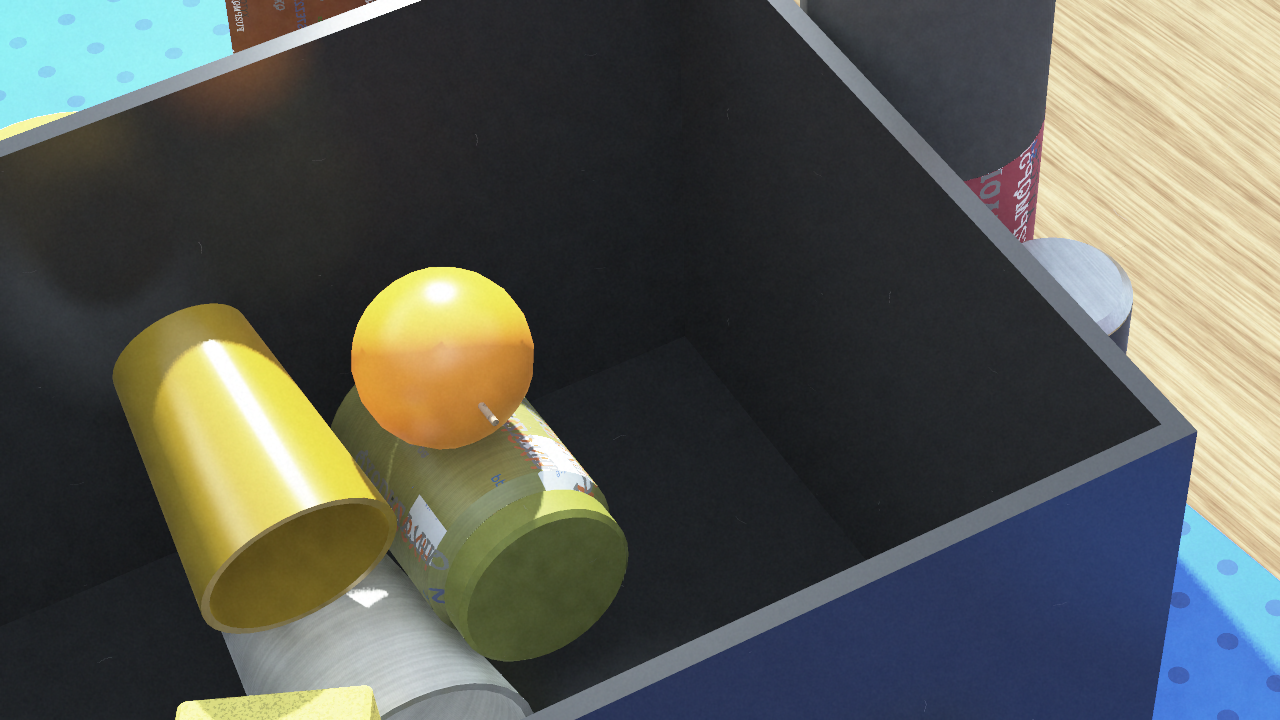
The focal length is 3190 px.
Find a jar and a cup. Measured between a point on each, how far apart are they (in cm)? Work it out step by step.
Jar: at (496, 530), depth ≈ 104.5 cm
Cup: at (247, 473), depth ≈ 102.4 cm
Offset across the image ≈ 8.1 cm
Depth offset = 104.5 − 102.4 = 2.1 cm
Straight-line distance = √(offset across the image² + depth offset²) = √(8.1² + 2.1²) = 8.4 cm
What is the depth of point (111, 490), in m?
1.157
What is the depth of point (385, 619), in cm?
106.8
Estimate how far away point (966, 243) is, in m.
1.009
